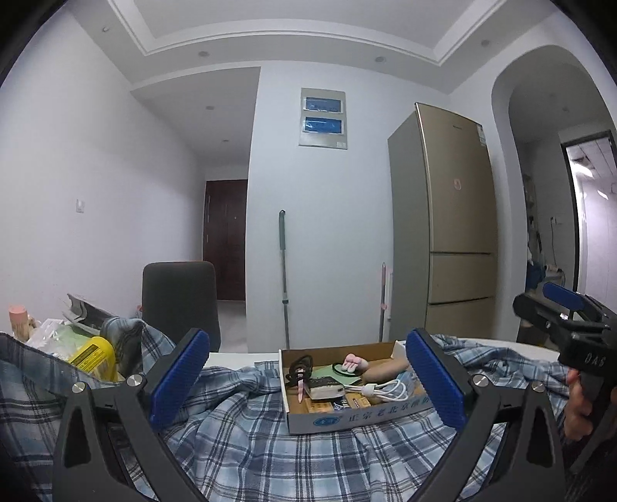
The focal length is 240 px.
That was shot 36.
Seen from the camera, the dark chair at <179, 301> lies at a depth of 3 feet.
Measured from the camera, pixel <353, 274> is 5 feet away.
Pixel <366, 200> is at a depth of 5 feet.
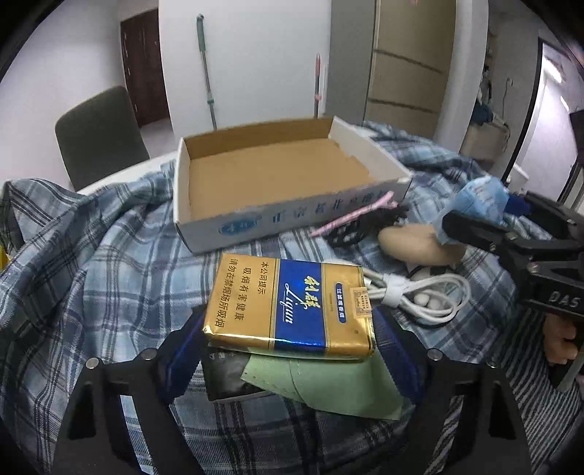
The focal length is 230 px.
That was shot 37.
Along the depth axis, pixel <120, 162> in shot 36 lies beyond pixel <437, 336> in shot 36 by 3 feet.
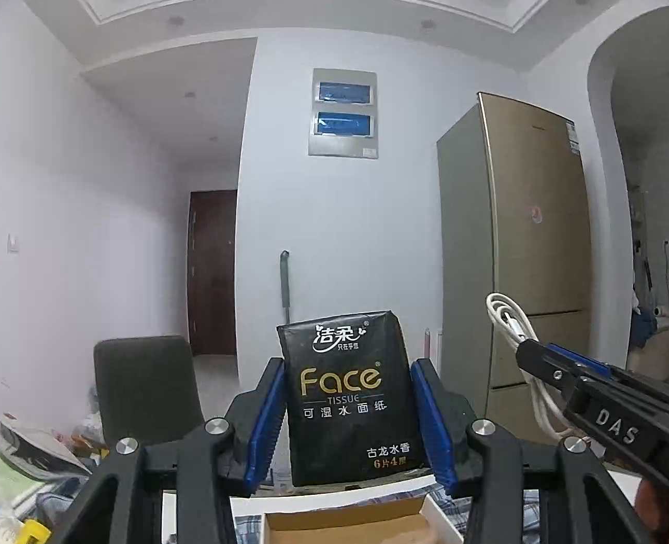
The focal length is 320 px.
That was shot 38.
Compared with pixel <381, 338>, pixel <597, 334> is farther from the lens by 3 feet.
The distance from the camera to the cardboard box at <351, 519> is 1 foot.
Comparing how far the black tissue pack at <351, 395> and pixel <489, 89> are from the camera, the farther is pixel <489, 89>.
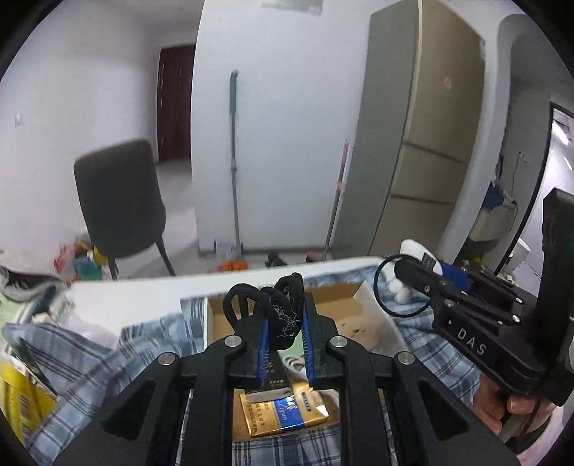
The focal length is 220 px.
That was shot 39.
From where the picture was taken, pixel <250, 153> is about 4 feet away.
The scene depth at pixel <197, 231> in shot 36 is 12 feet.
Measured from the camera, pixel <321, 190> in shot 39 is 5 feet away.
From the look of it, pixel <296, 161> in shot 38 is 5 feet from the camera.
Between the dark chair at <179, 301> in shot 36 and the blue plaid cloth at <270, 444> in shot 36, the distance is 3 feet.
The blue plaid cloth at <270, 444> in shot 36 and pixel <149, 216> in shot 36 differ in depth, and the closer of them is the blue plaid cloth at <270, 444> in shot 36.
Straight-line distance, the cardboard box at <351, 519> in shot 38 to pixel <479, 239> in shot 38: 3 feet.
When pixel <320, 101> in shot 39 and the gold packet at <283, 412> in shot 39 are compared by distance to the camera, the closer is the gold packet at <283, 412> in shot 39.
